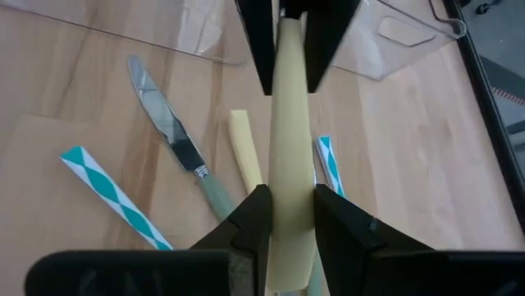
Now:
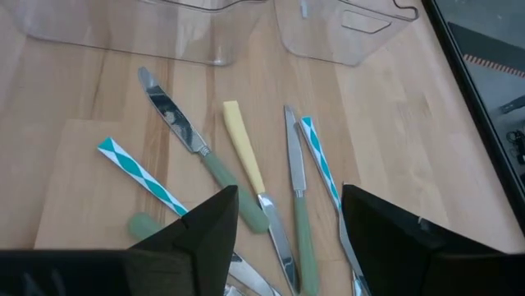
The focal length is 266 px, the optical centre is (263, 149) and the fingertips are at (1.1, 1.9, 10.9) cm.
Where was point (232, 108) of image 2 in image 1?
[240, 120]
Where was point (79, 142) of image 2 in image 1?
[38, 148]
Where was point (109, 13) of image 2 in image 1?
out of view
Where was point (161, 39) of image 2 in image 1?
[161, 24]
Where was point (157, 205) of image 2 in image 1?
[135, 240]
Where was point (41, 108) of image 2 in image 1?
out of view
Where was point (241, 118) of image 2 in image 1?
[250, 132]
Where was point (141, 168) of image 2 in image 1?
[118, 189]
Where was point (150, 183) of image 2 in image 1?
[128, 211]
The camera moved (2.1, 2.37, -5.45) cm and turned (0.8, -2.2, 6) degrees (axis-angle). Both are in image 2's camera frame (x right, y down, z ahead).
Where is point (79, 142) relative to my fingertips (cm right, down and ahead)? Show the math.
In image 1: (38, 148)
Lens distortion: small
With the camera's turn undone = (38, 148) rotated by (-0.8, 2.2, -6) degrees = (56, 174)
Parallax in y = 174 − 142 = 32 px
Pixels from centre = 174 − 149 = 25 px
Depth = (focal length × move down − pixels from centre × move ahead) / parallax = (266 × 2.37 − 25 × (-5.45)) / 32 = (630.42 − (-136.25)) / 32 = 766.67 / 32 = 24.0 cm
Right of the camera ≈ -16.9 cm
Down from the camera ≈ -0.6 cm
Offset = (right, down, depth) − fingertips = (-16.9, -0.6, 24.0) − (1.1, 1.9, 10.9) = (-18.0, -2.5, 13.1) cm
Between the fingers? no
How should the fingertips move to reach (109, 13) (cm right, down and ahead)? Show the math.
In image 1: out of view, so can't triangulate
Estimated depth ≈ 25.3 cm
Right of the camera ≈ -14.9 cm
Down from the camera ≈ -13.1 cm
Offset = (right, down, depth) − fingertips = (-14.9, -13.1, 25.3) − (1.1, 1.9, 10.9) = (-16.0, -15.0, 14.4) cm
Between the fingers? no
